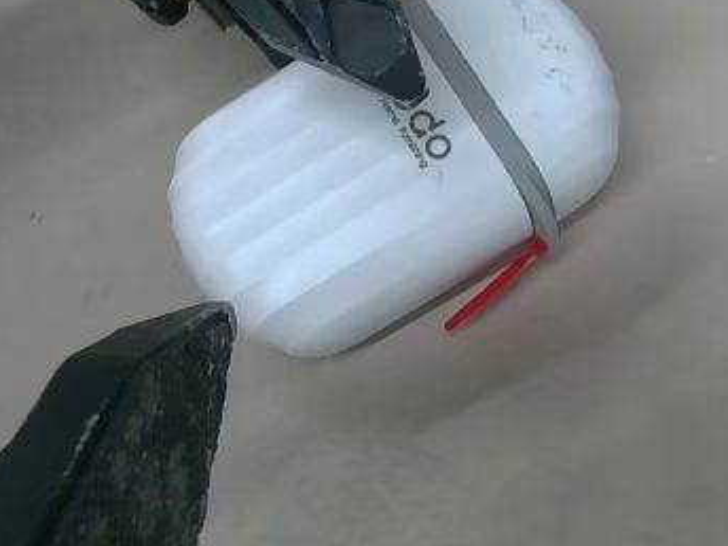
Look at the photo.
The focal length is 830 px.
**Question:** Report the depth value at point [94, 502]. I need it in millimeters.
**Answer:** Relative to the camera, point [94, 502] sits at a depth of 67 mm.

**Question:** Say the depth of point [437, 464]. I need it in millimeters.
**Answer:** Point [437, 464] has a depth from the camera of 187 mm.

**Question:** Could you work out the distance between point [94, 502] and point [437, 464] (millimeters)?
**Answer:** Point [94, 502] and point [437, 464] sit about 128 mm from each other.

**Question:** In terms of depth, which comes first from the camera: point [178, 544] or point [528, 250]?
**Answer:** Point [178, 544] and point [528, 250] differ in depth, and the closer of them is point [178, 544].

